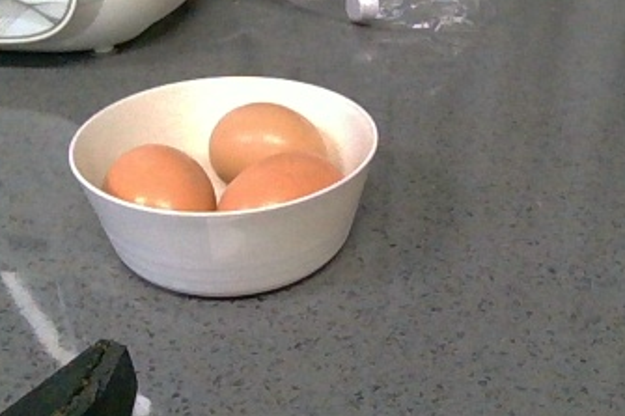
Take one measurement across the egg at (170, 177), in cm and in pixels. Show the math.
Actual size ≈ 4.0 cm
Edge pixels: (110, 167), (211, 185)
Apparent size = √((211 - 110)² + (185 - 167)²) = 103 px
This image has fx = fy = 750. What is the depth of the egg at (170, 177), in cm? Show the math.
Depth = focal length · actual size / apparent size = 750 · 4.0 / 103 = 29.1 cm
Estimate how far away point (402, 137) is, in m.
0.404
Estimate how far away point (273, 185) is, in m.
0.270
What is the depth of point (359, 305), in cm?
27.9
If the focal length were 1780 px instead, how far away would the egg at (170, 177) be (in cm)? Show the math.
Depth = focal length · actual size / apparent size = 1780 · 4.0 / 103 = 69.1 cm
